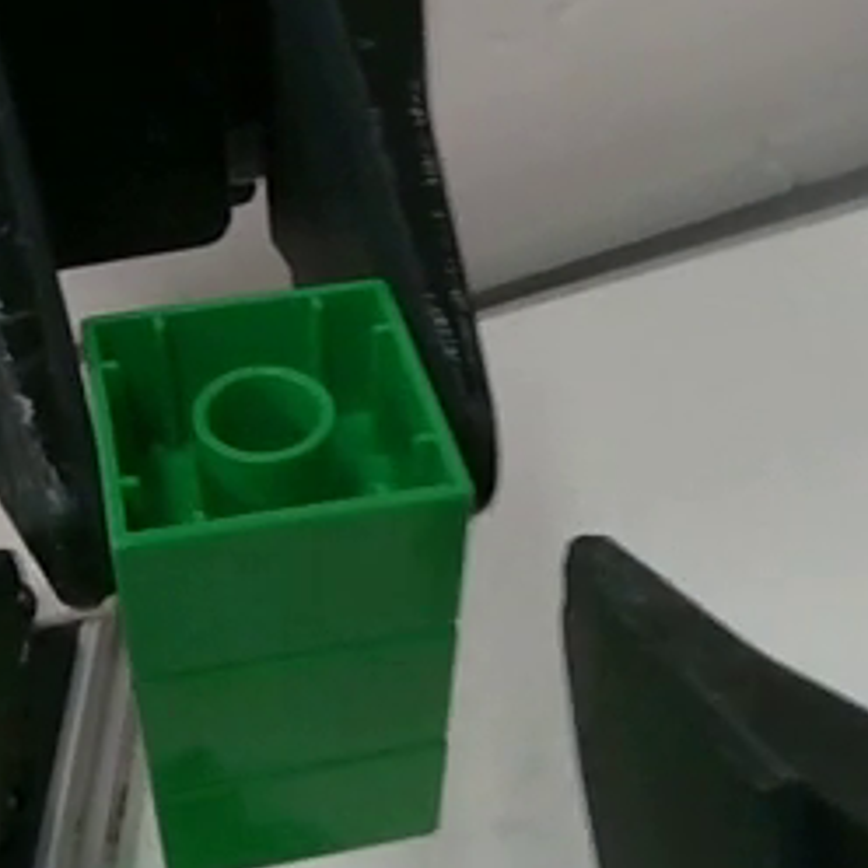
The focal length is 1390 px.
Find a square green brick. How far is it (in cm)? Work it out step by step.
Pixel: (355, 803)
Opposite edges: (161, 839), (440, 790)
Span in the image = sqrt((440 - 161)^2 + (839 - 790)^2) = 283 px
Real span: about 3.1 cm
Distance from the camera = focal length * real span / span in the image = 1390 * 3.1 / 283 = 15.2 cm
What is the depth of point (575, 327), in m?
0.679
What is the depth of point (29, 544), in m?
0.135
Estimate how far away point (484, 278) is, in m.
0.801
